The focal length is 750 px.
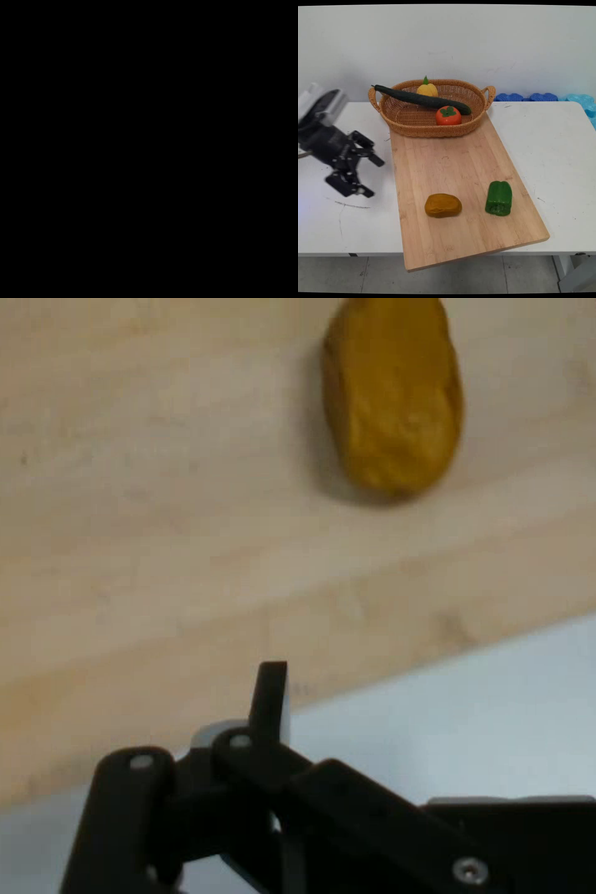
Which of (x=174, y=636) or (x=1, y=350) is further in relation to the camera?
(x=1, y=350)

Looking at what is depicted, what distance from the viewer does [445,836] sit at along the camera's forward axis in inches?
3.88

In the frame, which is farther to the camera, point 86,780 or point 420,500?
point 420,500

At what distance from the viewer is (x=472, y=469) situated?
335 mm

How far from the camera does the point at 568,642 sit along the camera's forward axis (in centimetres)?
31.1

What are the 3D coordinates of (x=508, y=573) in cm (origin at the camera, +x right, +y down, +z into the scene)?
(8.9, -0.9, 31.5)

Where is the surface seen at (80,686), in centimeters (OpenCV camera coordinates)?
(-8.3, 3.4, 29.2)

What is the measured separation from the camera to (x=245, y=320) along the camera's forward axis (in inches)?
14.12

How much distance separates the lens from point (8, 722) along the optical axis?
0.938ft

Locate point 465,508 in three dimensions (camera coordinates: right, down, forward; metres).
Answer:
(0.073, -0.039, 0.327)

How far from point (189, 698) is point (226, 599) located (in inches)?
1.71

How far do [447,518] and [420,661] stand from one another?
0.222ft

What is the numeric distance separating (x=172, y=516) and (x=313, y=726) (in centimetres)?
10.7

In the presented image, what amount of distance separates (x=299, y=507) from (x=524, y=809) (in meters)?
0.223

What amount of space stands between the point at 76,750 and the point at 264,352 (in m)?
0.196

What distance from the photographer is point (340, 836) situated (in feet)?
0.344

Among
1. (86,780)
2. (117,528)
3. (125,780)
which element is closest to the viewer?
(125,780)

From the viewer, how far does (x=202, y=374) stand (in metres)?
0.347

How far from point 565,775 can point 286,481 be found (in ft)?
0.549

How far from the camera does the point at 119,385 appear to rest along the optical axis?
0.343m

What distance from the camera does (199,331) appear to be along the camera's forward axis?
13.99 inches

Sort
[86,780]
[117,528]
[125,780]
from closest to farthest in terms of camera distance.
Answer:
1. [125,780]
2. [86,780]
3. [117,528]
